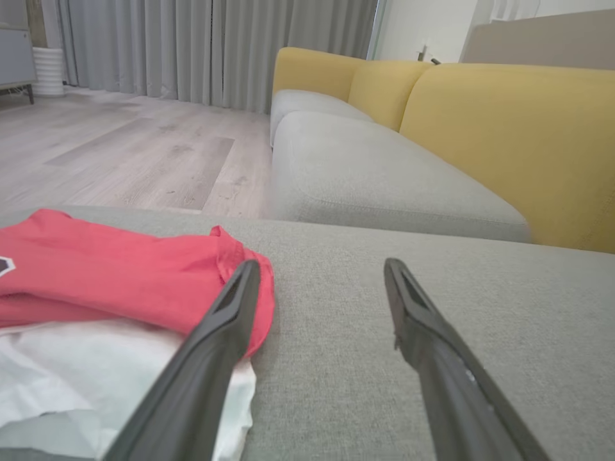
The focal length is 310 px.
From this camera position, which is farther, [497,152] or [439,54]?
[439,54]

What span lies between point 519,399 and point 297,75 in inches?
114.43

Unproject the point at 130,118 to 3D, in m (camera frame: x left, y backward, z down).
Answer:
(1.289, -2.337, -0.821)

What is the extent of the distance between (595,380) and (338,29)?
3.706 meters

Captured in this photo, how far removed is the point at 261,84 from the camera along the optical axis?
3.381m

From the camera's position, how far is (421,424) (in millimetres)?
168

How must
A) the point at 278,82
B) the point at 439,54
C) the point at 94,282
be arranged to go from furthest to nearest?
the point at 278,82 > the point at 439,54 > the point at 94,282

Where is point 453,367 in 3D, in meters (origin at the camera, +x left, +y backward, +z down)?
(-0.032, -0.065, 0.030)

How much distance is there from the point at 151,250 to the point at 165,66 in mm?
3629

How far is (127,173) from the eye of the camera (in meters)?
1.409

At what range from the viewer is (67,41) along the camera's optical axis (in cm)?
303.2

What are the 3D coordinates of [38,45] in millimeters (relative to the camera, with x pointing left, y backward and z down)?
(2131, -2500, -1470)

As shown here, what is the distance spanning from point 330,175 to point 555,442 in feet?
1.854

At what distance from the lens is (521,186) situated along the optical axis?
2.550ft

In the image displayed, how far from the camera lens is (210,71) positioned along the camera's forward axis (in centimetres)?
328.3

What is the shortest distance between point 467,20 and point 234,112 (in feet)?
7.261

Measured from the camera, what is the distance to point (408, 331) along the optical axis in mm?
80

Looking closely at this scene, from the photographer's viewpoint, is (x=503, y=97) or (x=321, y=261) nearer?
(x=321, y=261)

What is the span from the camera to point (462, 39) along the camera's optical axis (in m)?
1.641

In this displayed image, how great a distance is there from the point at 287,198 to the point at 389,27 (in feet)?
9.290

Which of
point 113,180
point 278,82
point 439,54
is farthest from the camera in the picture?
point 278,82

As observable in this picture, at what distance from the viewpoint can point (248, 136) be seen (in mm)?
2402

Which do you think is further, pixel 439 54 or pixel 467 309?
pixel 439 54
